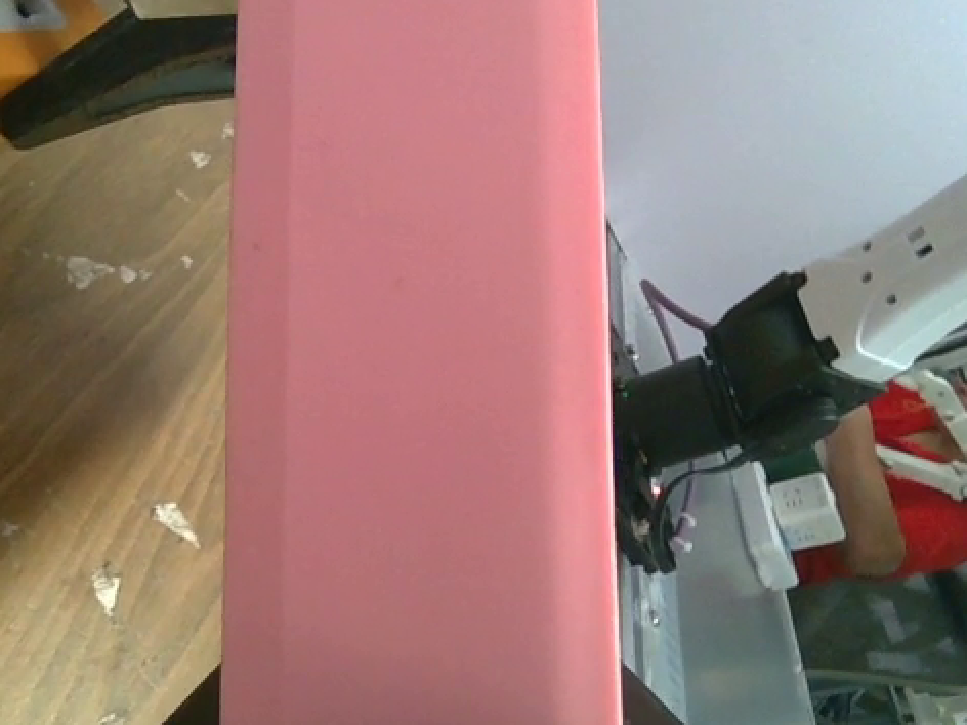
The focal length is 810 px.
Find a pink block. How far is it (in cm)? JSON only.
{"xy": [425, 711], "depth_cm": 5.8}
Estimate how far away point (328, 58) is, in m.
0.065
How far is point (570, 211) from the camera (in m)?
0.063
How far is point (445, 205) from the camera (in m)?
0.063
